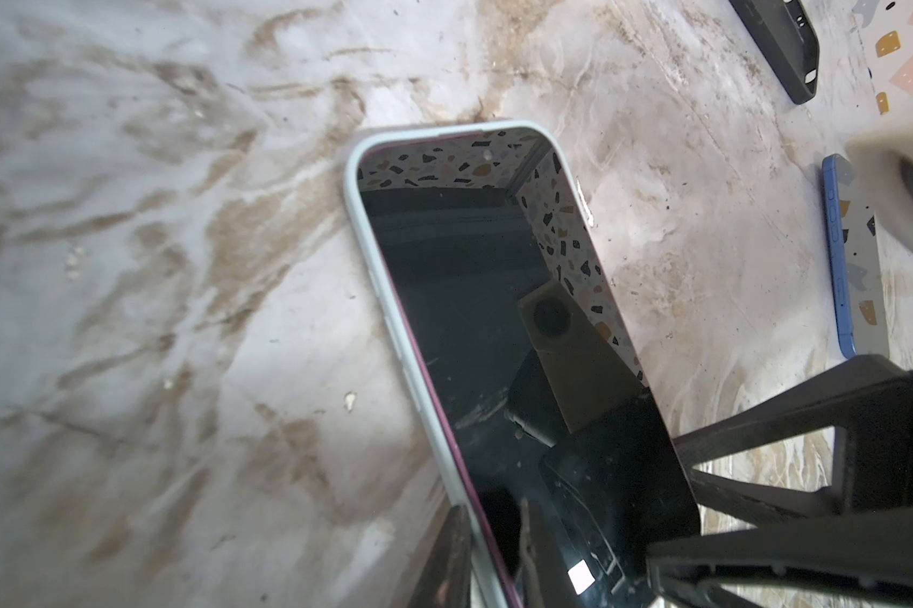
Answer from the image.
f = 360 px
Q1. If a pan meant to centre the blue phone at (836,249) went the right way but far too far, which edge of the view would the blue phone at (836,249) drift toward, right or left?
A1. Left.

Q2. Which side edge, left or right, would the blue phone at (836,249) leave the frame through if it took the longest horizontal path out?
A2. Left.

